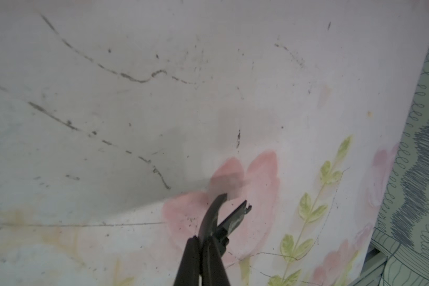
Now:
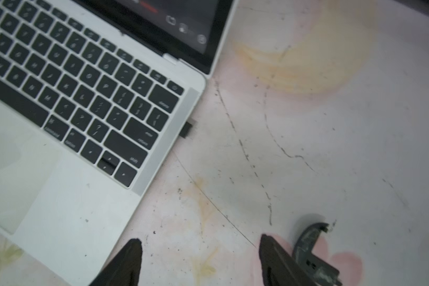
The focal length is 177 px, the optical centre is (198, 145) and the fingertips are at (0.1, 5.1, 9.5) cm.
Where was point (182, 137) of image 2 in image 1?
out of view
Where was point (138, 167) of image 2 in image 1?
out of view
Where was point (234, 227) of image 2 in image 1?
[125, 225]
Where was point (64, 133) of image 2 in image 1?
out of view
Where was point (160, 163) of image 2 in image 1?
out of view
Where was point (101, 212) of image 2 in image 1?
out of view
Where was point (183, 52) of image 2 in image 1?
out of view
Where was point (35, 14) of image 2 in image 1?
out of view
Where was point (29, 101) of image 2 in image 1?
out of view
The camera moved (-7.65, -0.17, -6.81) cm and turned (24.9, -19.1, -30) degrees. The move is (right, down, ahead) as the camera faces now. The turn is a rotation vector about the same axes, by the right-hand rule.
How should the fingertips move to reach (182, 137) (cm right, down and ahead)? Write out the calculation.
In image 1: out of view, so can't triangulate
Depth ≈ 17.3 cm
Right of the camera = (x - centre x) * depth / focal length = (182 - 198) * 17.3 / 177 = -1.6 cm
Down from the camera = (y - centre y) * depth / focal length = (137 - 145) * 17.3 / 177 = -0.8 cm
Offset = (right, down, depth) - fingertips = (-1.6, -0.8, 17.3) - (0.1, 5.1, 9.5) = (-1.7, -5.9, 7.8) cm
Would the fingertips close on that exact spot? no
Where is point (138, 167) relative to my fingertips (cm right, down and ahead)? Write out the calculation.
In image 1: out of view, so can't triangulate
Depth ≈ 16.3 cm
Right of the camera = (x - centre x) * depth / focal length = (138 - 198) * 16.3 / 177 = -5.5 cm
Down from the camera = (y - centre y) * depth / focal length = (167 - 145) * 16.3 / 177 = 2.0 cm
Offset = (right, down, depth) - fingertips = (-5.5, 2.0, 16.3) - (0.1, 5.1, 9.5) = (-5.6, -3.1, 6.8) cm
Would the fingertips close on that exact spot? no
